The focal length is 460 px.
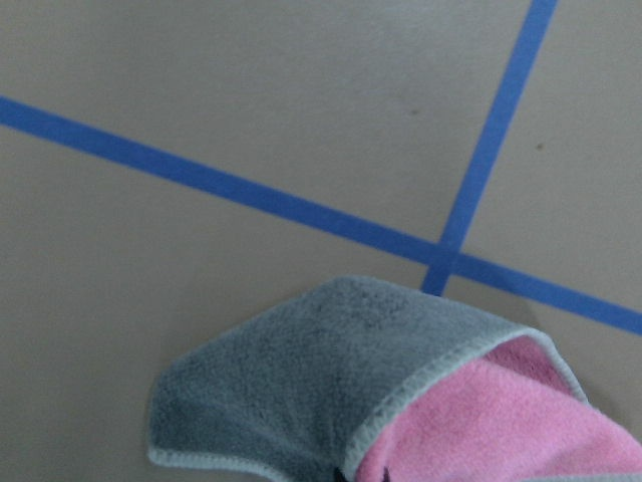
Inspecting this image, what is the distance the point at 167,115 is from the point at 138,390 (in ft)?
0.36

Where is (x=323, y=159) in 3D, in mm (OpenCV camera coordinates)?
(0, -32, 182)

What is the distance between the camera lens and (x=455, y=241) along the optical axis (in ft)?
0.63

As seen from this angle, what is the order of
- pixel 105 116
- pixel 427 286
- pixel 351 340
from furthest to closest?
pixel 427 286
pixel 105 116
pixel 351 340

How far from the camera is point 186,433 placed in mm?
175

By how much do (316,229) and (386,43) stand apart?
0.08m

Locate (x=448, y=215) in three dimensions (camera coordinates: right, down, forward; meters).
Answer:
(0.052, -0.010, 0.191)

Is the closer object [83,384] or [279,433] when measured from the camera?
[279,433]

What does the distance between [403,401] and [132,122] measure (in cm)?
13.6

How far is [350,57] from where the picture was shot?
0.579 ft

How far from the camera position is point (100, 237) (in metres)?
0.18

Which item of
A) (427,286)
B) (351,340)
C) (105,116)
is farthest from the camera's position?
(427,286)

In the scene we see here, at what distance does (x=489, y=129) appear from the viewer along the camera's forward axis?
186 millimetres

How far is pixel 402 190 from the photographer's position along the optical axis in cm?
18.7

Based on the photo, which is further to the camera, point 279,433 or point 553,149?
point 553,149

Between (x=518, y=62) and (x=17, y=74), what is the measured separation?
188 mm

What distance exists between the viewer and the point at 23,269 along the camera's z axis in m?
0.18

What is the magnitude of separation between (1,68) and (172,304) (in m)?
0.10

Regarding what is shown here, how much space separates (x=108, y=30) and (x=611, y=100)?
0.20m

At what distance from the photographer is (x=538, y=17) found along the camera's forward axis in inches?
7.10

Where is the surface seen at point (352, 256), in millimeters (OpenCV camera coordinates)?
(12, 7, 190)

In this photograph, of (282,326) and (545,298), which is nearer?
(282,326)

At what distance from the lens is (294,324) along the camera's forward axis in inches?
6.59
